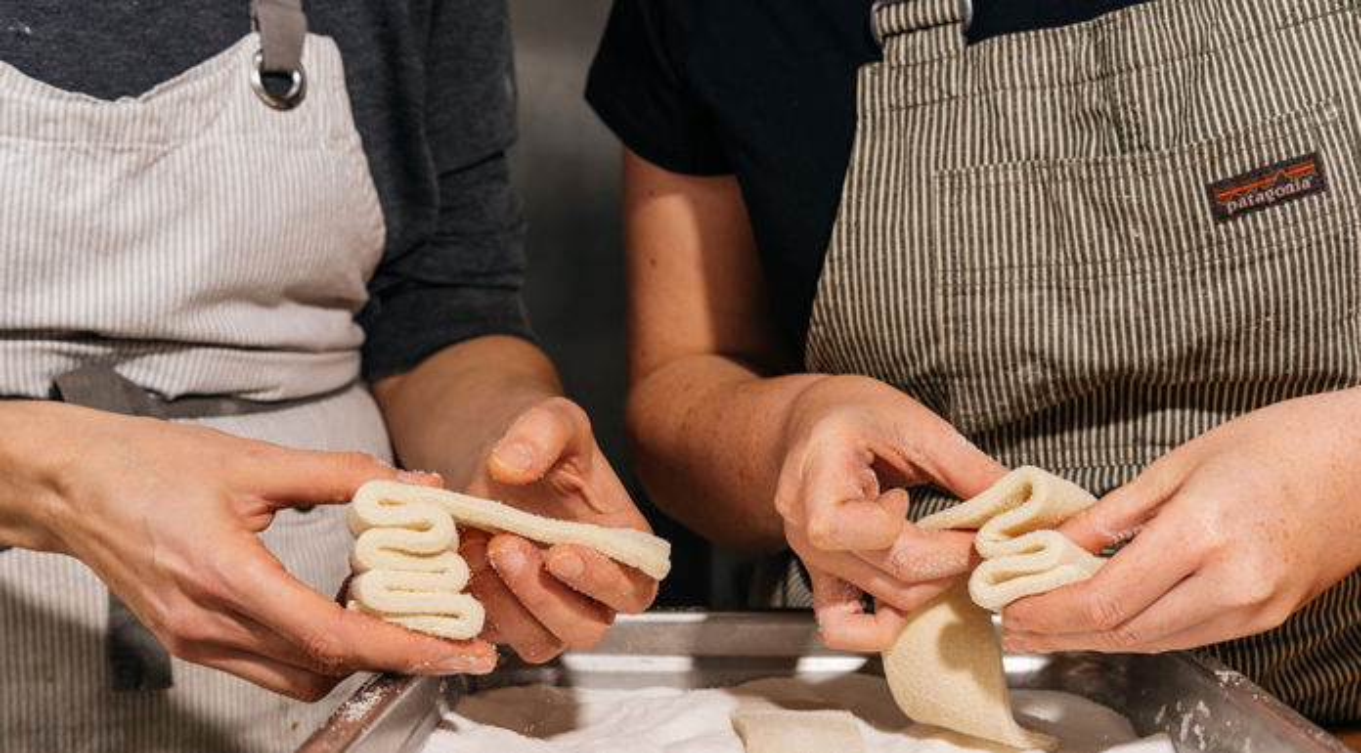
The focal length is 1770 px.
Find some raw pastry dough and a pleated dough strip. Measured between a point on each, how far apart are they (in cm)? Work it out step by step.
Raw pastry dough: pixel (435, 564), depth ≈ 61.0 cm
Pleated dough strip: pixel (534, 525), depth ≈ 63.0 cm
Gap in the image plane ≈ 3.5 cm
Depth gap = 63.0 - 61.0 = 2.0 cm
Distance = √(gap in the image plane² + depth gap²) = √(3.5² + 2.0²) = 4.0 cm
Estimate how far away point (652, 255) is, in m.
0.833
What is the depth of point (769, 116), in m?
0.761
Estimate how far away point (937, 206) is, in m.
0.714
